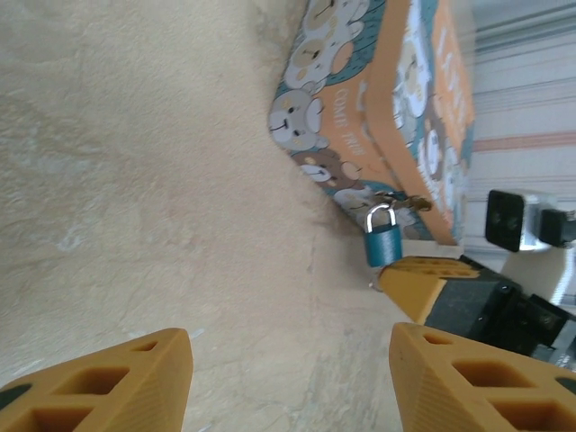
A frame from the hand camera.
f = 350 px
Point (364, 199) farther than the table located at (135, 180) by (centimetres)? Digits only.
10.3
Hey, which is nearer the camera, point (517, 93) or point (33, 42)?
point (33, 42)
Which is nearer in depth, point (85, 25) or point (255, 232)?
point (85, 25)
Find the distance between point (28, 24) and the camera. Measure in centimetres. Digits only.
10.6
i need the depth for point (66, 375)
Measure in centimetres. Digits only.
6.8
